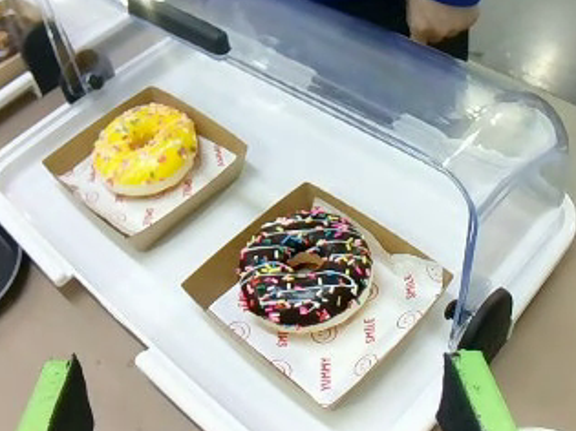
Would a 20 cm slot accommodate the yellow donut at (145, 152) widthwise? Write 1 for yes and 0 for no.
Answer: 1
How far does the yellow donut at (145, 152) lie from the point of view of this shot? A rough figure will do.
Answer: about 0.55 m
